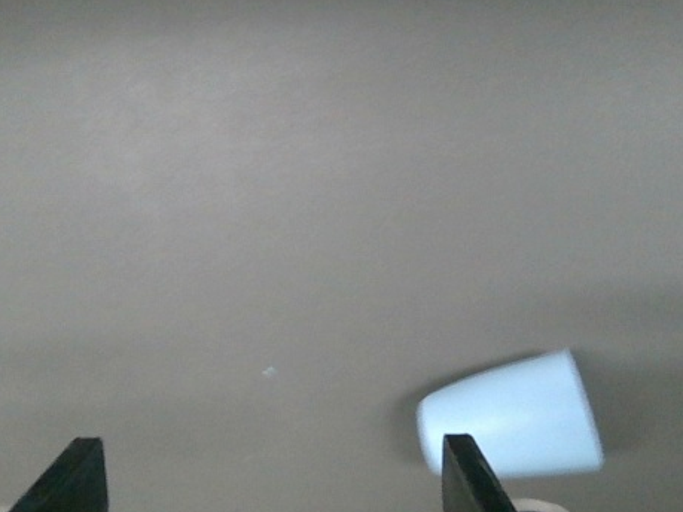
Q: How much distance separates the camera from the point at (403,311)?
A: 17.5 in
B: 9.0 in
A: A
Q: How far off is the point at (375,29) from whoever took this picture?
A: 32.6 in
B: 16.6 in
A: B
Q: Tell me how far into the scene the point at (636,101) sits, measured from the camera.
A: 5.3 in
B: 16.0 in
C: 9.2 in
A: B
Q: Can you estimate how far the point at (375,29) is from the point at (403,311)?
A: 8.3 in
B: 18.3 in
C: 12.3 in
D: 27.2 in
A: A
Q: Depth of the point at (451,125) from the viewer?
A: 16.7 in
B: 80.6 in
C: 36.7 in
A: A
